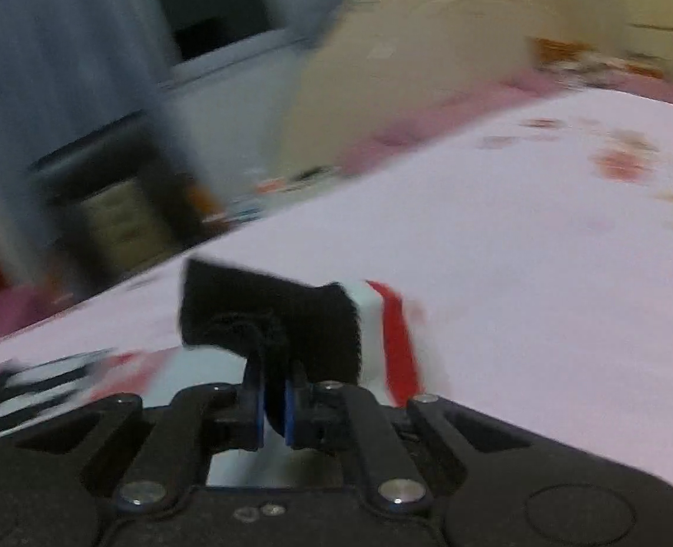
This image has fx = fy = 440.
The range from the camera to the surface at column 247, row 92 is 160 centimeters.
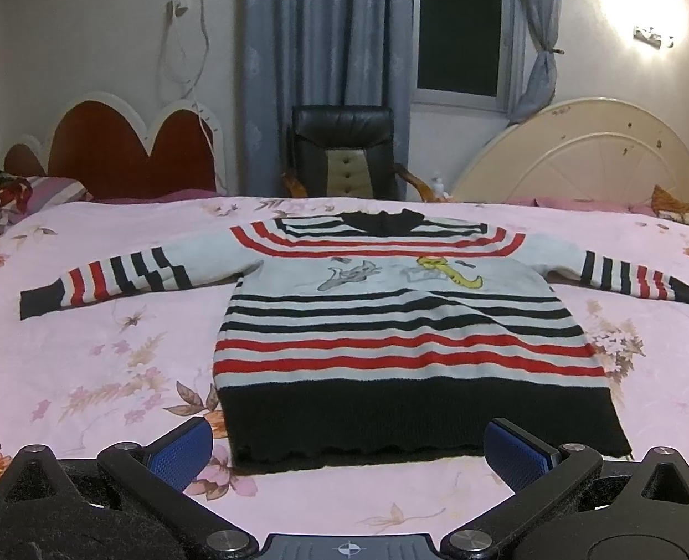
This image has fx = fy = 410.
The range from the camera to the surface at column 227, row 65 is 181 centimeters.
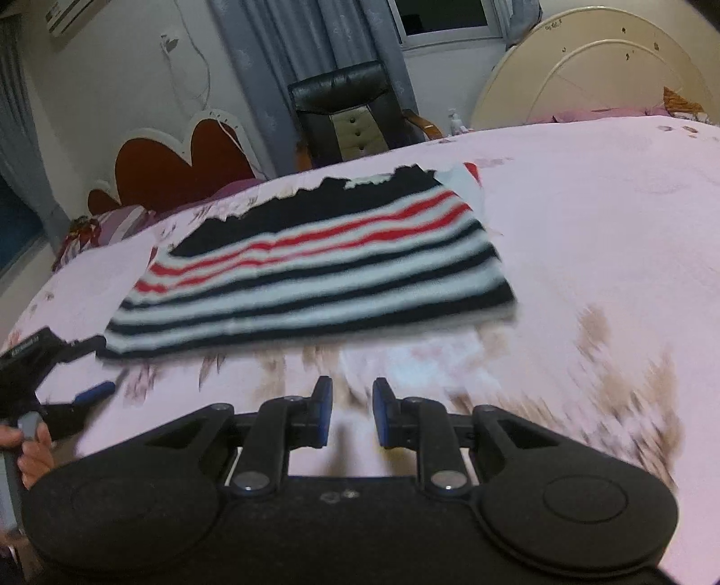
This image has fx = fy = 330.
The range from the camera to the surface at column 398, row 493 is 5 centimeters.
